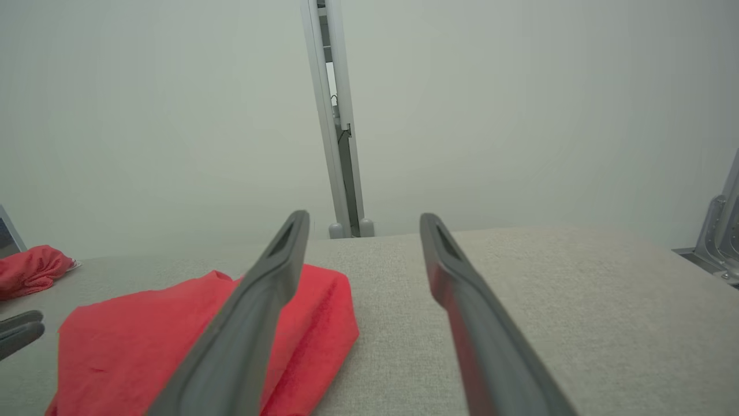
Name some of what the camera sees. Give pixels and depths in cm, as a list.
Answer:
- garment (150, 341): 15.9 cm

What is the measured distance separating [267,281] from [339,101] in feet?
2.138

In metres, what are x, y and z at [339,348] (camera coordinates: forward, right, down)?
(0.212, -0.022, 0.108)

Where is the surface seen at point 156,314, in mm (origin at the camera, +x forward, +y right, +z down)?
(175, -134, 69)

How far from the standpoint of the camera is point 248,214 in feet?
2.491

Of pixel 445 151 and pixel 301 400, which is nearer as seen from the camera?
pixel 301 400

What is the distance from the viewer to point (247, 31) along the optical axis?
608mm

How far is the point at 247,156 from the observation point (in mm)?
703

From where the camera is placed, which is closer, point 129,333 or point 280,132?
point 129,333

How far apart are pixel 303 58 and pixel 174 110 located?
1.112 feet

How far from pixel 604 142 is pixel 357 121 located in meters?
0.596

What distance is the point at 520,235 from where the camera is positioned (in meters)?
0.394

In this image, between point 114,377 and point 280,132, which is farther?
point 280,132

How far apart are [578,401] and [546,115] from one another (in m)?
0.637

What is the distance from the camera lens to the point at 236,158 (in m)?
0.705

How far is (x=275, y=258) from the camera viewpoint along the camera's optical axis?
0.082 m

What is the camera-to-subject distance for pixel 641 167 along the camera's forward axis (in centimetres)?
67.7

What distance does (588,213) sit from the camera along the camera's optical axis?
0.729m
